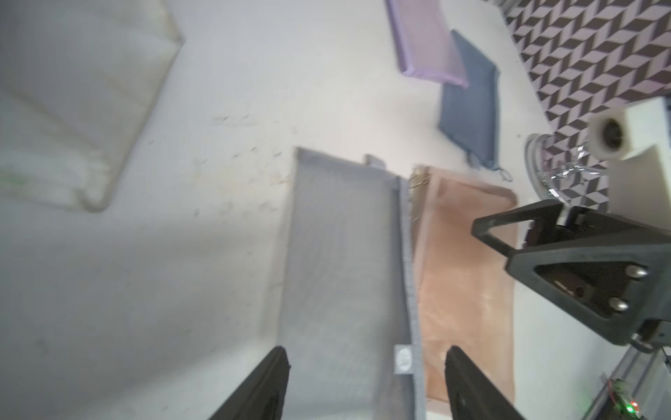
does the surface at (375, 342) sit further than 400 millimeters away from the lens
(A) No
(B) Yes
(A)

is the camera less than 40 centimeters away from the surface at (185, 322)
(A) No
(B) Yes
(B)

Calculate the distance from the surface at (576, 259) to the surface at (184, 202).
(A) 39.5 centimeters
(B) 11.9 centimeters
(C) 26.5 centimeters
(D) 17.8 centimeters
(C)

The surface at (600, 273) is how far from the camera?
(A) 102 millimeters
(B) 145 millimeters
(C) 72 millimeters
(B)

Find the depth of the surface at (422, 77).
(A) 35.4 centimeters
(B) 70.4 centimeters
(A)

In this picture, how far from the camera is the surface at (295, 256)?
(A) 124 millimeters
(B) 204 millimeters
(B)

